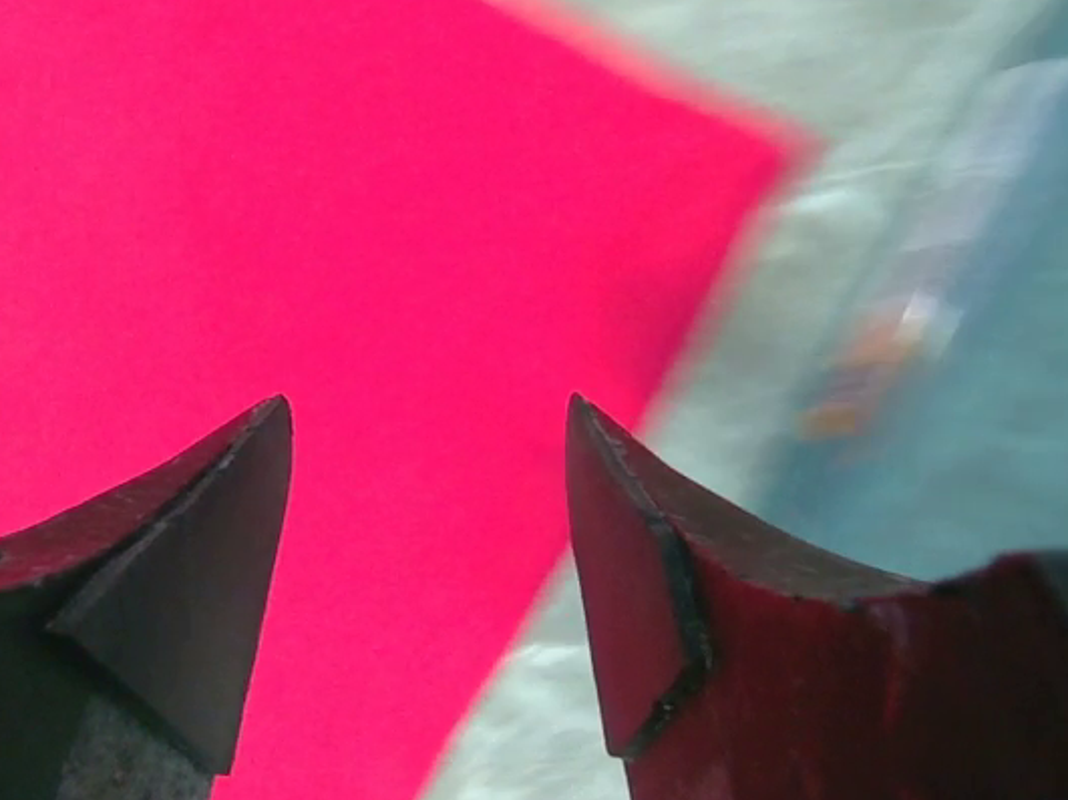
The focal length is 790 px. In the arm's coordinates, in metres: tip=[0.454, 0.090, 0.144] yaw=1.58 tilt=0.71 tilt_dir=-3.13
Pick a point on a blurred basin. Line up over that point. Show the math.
Blurred basin: pixel (978, 362)
Spot straight below the gripper: (443, 314)
Gap right in the picture ≈ 0.191 m
Gap up in the picture ≈ -0.020 m
Picture right, in the arm's axes = (cos(yaw), sin(yaw)) = (cos(1.58), sin(1.58)) = (-0.009, 1.000)
Picture up, in the arm's axes = (-sin(yaw), cos(yaw)) = (-1.000, -0.009)
Move = gap right × picture right + gap up × picture up = 0.191 × (-0.009, 1.000) + (-0.020) × (-1.000, -0.009) = (0.018, 0.191) m
Target = tip + move = (0.454, 0.090) + (0.018, 0.191) = (0.472, 0.281) m
Distance to move = √(0.018² + 0.191²) = 0.192 m
Lined up to begin with (within 0.02 m)? 0.192 ≥ 0.02, so no
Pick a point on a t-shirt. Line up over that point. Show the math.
T-shirt: pixel (196, 204)
Spot straight below the gripper: (443, 314)
Gap right in the picture ≈ -0.084 m
Gap up in the picture ≈ 0.038 m
Picture right, in the arm's axes = (cos(yaw), sin(yaw)) = (cos(1.58), sin(1.58)) = (-0.009, 1.000)
Picture up, in the arm's axes = (-sin(yaw), cos(yaw)) = (-1.000, -0.009)
Move = gap right × picture right + gap up × picture up = -0.084 × (-0.009, 1.000) + 0.038 × (-1.000, -0.009) = (-0.037, -0.084) m
Target = tip + move = (0.454, 0.090) + (-0.037, -0.084) = (0.417, 0.006) m
Distance to move = √((-0.037)² + (-0.084)²) = 0.092 m
Lined up to begin with (within 0.02 m)? 0.092 ≥ 0.02, so no
